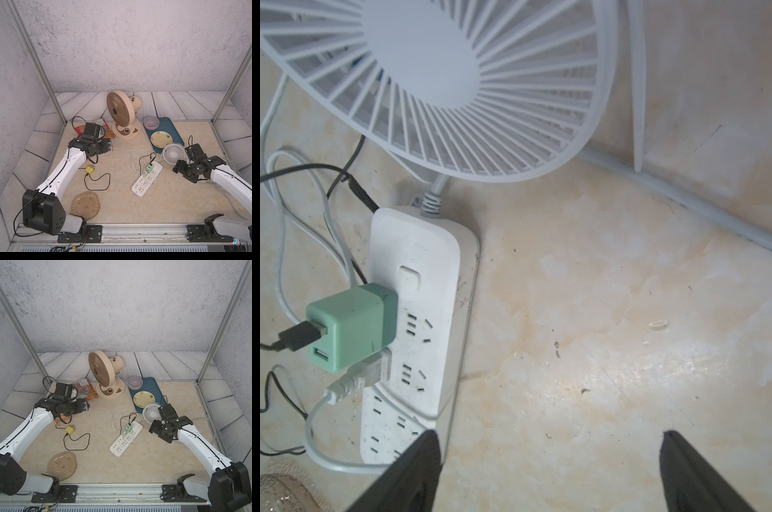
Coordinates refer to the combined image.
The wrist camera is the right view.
(1) Forward gap along the gripper's pointing direction between gripper tips and the mint-green cube adapter at pixel (348, 325)?
Solution: ~7.3cm.
(2) Does the mint-green cube adapter at pixel (348, 325) appear on the left or right relative to the tool tip?
Solution: Left.
